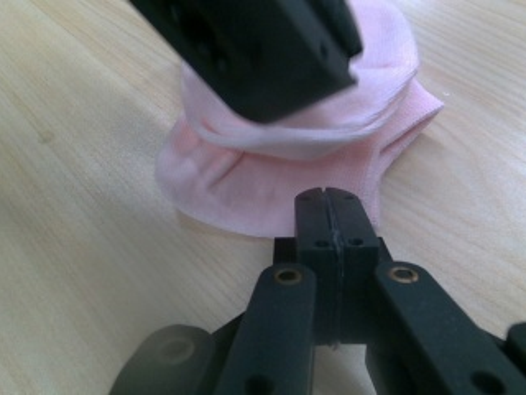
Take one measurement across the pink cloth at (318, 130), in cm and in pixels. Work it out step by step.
Actual size: about 9.5 cm
Edges: (165, 191), (423, 89)
Apparent size = sqrt((423 - 165)^2 + (191 - 89)^2) = 277 px
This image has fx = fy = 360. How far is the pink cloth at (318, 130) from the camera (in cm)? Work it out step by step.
Depth = focal length * actual size / apparent size = 360 * 9.5 / 277 = 12.3 cm
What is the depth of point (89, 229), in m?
0.115
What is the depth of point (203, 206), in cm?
10.9
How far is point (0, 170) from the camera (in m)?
0.128
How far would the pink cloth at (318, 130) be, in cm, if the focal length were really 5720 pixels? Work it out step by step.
Depth = focal length * actual size / apparent size = 5720 * 9.5 / 277 = 196.2 cm
